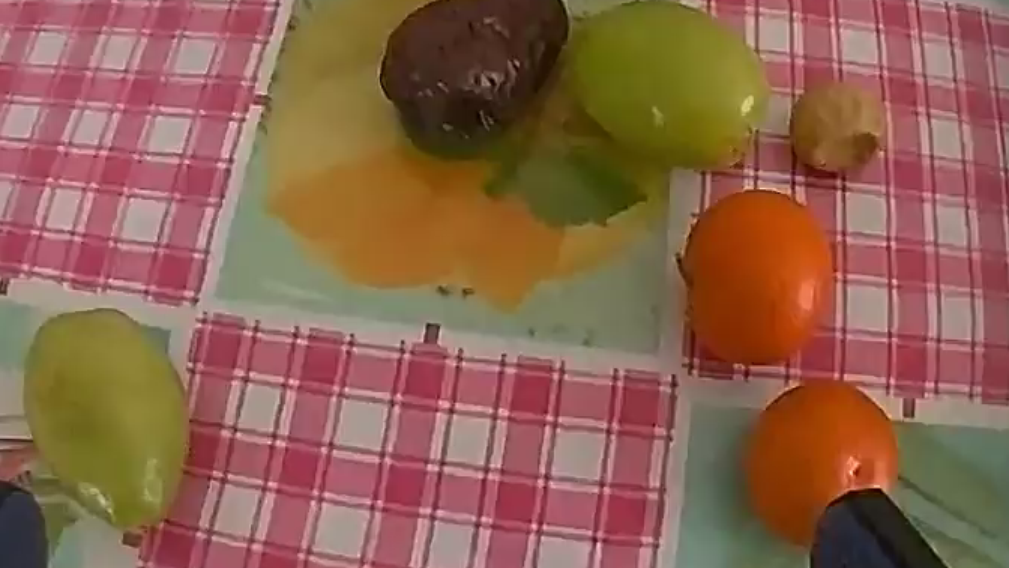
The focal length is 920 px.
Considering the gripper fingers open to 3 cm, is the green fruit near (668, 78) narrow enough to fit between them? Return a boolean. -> False
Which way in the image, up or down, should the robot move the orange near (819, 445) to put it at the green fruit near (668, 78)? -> Up
